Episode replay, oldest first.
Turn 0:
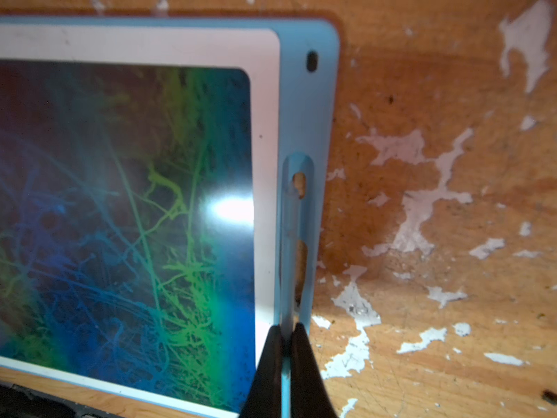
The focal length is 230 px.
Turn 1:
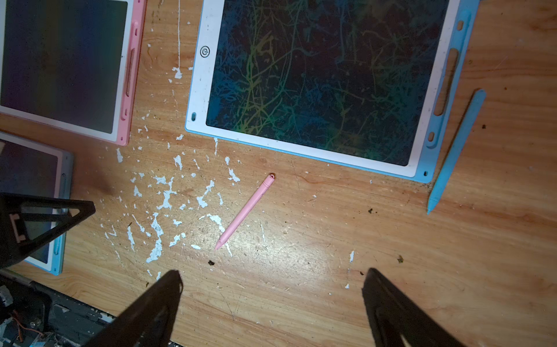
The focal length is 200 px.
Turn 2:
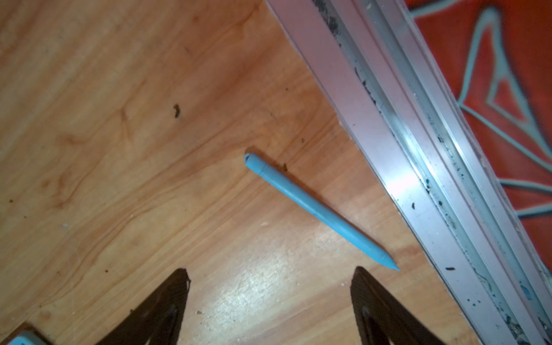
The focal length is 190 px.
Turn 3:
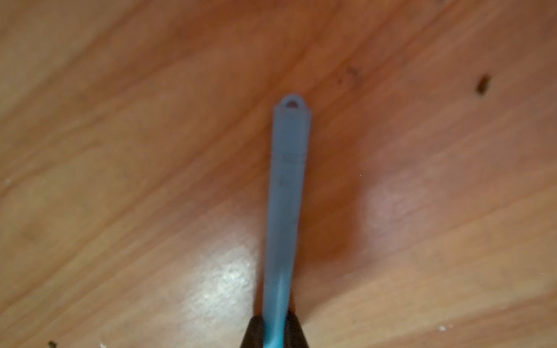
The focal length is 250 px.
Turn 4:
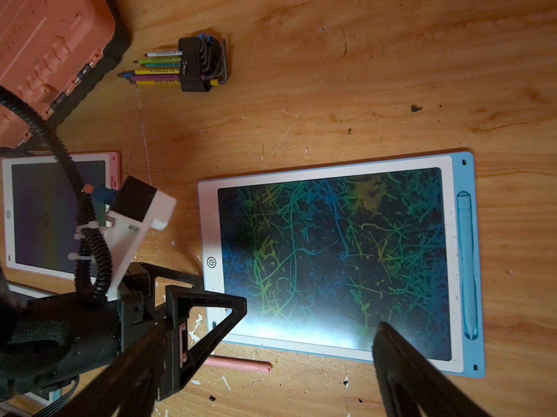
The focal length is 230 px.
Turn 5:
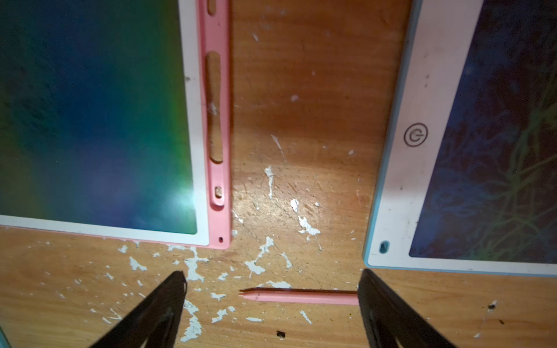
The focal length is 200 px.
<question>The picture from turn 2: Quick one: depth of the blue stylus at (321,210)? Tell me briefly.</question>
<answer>Somewhere near 12.1 cm.</answer>
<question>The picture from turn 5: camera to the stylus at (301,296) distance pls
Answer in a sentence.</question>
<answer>I'd estimate 16.3 cm.</answer>
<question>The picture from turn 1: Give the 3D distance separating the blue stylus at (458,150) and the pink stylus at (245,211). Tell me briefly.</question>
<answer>Around 23.1 cm.</answer>
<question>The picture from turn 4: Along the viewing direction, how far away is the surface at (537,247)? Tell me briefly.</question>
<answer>Around 20.0 cm.</answer>
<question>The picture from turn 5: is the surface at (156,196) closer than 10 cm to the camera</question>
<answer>no</answer>
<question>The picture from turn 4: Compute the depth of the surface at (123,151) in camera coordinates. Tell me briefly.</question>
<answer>Looks like 33.3 cm.</answer>
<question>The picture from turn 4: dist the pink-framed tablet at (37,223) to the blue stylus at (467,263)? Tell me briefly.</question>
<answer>Around 61.8 cm, point to point.</answer>
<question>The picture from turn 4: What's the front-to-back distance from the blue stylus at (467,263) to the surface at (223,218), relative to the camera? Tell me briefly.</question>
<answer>By about 7.1 cm.</answer>
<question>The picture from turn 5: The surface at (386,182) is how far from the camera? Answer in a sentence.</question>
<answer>It's about 12.5 cm away.</answer>
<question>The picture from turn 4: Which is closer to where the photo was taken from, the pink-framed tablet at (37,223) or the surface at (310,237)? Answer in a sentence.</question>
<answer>It looks like the surface at (310,237) is nearer.</answer>
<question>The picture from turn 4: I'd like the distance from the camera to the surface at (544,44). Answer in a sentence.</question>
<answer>That's 19.2 cm.</answer>
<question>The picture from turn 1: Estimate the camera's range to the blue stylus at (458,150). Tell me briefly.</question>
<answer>19.1 cm.</answer>
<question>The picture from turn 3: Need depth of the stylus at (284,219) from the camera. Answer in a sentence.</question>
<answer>It's roughly 7.0 cm from the lens.</answer>
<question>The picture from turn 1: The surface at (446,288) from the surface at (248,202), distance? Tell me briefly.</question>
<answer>22.3 cm or so.</answer>
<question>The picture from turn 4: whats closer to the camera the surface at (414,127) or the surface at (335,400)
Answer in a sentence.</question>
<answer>The surface at (414,127) sits closer.</answer>
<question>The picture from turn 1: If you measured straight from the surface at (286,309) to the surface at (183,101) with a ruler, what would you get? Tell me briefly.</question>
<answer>Just about 27.6 cm.</answer>
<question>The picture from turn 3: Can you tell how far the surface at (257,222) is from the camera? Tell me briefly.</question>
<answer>7.4 cm or so.</answer>
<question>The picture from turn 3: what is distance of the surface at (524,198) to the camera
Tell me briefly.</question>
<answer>Estimated at 6.8 cm.</answer>
